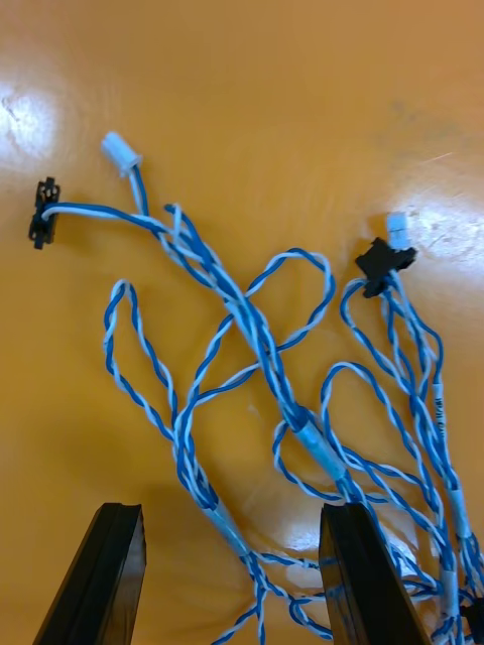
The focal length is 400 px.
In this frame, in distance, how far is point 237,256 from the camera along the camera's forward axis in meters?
0.10

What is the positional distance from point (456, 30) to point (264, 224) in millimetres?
62

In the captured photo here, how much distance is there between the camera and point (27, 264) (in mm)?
96

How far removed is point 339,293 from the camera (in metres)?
0.10

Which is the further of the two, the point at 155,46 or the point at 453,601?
the point at 453,601

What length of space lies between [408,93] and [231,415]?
0.09 metres

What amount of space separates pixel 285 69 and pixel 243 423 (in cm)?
8.9

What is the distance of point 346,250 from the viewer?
3.97 inches

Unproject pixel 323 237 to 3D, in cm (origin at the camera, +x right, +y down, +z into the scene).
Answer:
(2.2, -2.1, 10.0)

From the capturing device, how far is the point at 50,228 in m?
0.09

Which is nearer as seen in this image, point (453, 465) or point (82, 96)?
point (82, 96)

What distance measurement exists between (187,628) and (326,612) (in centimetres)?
4.5

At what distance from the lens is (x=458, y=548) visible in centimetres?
12.4

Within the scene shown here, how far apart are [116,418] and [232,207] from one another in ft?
0.21

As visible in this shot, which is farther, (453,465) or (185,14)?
(453,465)

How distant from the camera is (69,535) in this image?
115mm

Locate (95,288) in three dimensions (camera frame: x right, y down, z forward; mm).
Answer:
(-34, -8, 99)

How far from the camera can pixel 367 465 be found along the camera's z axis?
0.376 ft

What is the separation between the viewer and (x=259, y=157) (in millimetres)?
94

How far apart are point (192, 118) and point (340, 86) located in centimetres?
3.5

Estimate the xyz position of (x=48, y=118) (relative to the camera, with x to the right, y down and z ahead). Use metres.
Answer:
(-0.042, -0.046, 0.089)
